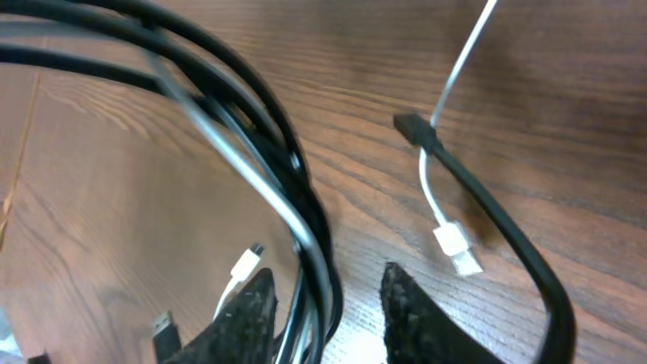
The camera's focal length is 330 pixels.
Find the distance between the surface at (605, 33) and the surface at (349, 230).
17.3 cm

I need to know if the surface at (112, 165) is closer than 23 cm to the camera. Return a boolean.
false

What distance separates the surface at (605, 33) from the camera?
15.9 cm

